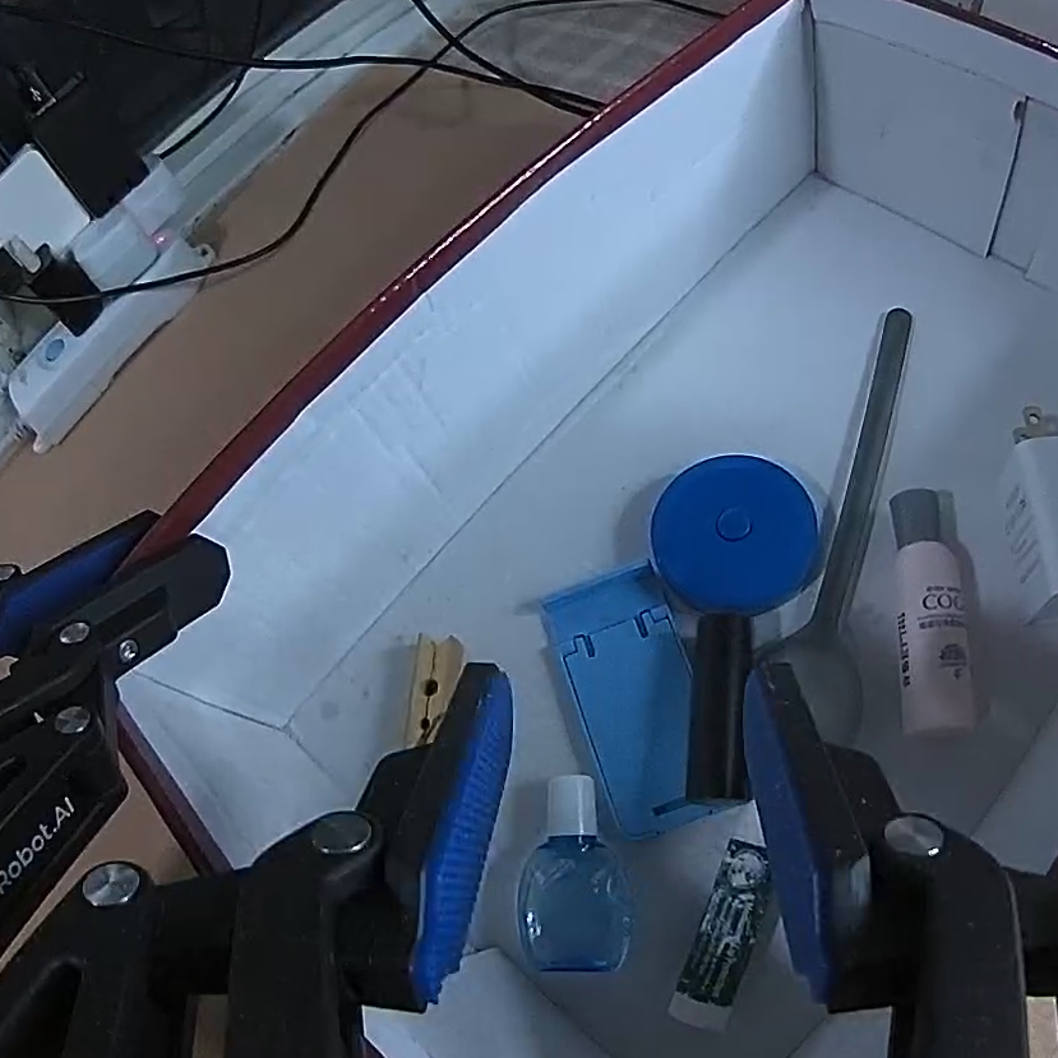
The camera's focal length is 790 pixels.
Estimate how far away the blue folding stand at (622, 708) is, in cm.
22.7
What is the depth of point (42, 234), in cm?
29.5
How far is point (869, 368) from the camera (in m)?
0.261
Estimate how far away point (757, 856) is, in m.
0.183
